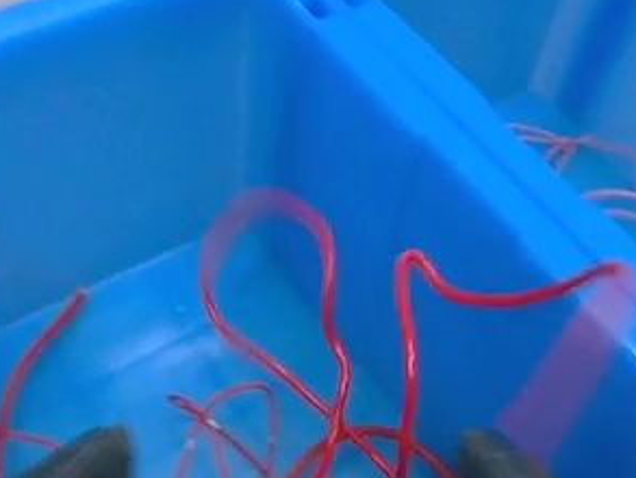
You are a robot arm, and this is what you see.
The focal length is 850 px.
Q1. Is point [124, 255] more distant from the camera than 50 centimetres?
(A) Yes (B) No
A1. (B) No

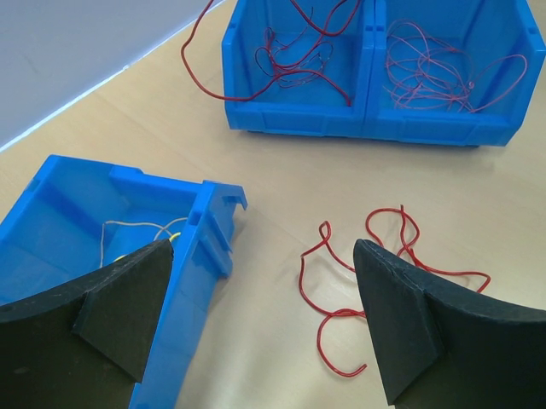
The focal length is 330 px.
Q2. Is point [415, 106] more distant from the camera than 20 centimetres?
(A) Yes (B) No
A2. (A) Yes

